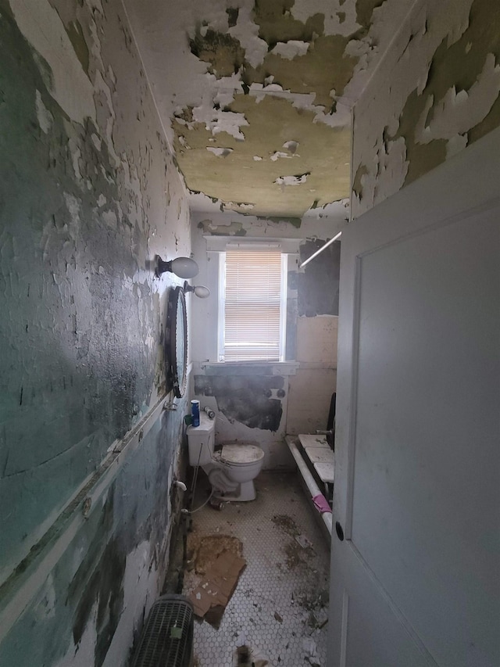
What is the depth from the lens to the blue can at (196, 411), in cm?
208.9
